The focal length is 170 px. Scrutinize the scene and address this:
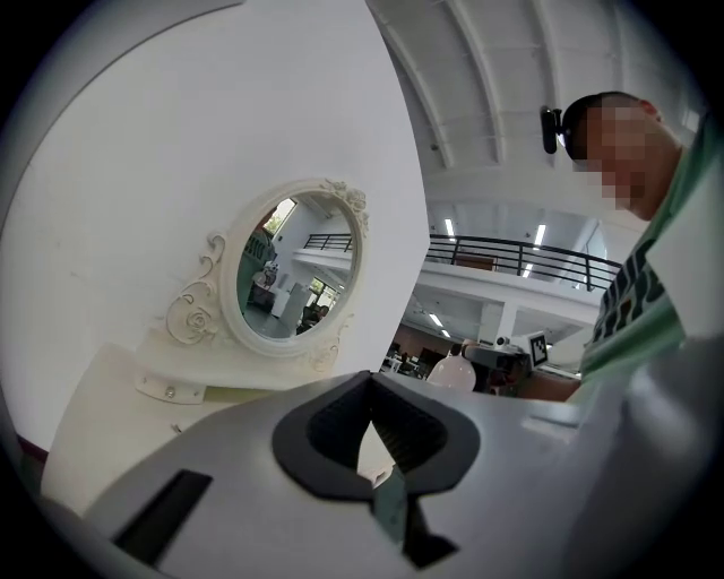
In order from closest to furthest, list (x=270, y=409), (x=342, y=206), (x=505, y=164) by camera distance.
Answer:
(x=270, y=409) < (x=342, y=206) < (x=505, y=164)

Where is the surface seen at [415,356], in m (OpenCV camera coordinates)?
(2.266, 2.994, 7.023)

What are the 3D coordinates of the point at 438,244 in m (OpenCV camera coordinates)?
(1.715, -1.016, 3.692)

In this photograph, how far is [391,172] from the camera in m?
0.818

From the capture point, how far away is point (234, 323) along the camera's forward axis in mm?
418

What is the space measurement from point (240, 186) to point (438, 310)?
550.3 cm

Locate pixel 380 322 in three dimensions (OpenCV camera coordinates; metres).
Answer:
(0.104, 0.214, 1.050)

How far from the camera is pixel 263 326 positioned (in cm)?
52.2

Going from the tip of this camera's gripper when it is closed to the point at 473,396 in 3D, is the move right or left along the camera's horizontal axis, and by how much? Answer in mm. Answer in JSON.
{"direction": "right", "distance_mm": 43}

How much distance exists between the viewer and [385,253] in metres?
0.912

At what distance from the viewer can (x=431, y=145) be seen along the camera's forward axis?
3.669 meters

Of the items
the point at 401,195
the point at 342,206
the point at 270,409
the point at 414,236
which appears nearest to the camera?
the point at 270,409

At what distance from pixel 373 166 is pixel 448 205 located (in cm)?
511.7

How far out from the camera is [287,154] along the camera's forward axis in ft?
1.390

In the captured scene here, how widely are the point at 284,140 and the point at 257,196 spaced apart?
212 millimetres

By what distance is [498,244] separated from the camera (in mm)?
3142

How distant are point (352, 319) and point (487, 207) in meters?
5.415

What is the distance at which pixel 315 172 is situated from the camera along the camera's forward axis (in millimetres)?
502

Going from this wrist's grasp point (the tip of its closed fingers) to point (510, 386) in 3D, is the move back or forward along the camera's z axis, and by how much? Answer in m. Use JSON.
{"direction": "forward", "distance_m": 0.125}

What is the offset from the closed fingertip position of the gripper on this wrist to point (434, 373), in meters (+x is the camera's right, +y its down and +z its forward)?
(0.124, 0.105, 0.175)

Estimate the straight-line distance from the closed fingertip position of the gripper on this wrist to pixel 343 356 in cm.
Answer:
77.7

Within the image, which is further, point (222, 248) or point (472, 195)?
point (472, 195)

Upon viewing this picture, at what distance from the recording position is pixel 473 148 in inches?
130.27

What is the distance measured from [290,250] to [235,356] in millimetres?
393

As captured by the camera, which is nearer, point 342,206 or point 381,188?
point 342,206

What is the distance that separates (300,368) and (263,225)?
0.551 metres

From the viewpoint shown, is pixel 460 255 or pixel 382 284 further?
pixel 460 255
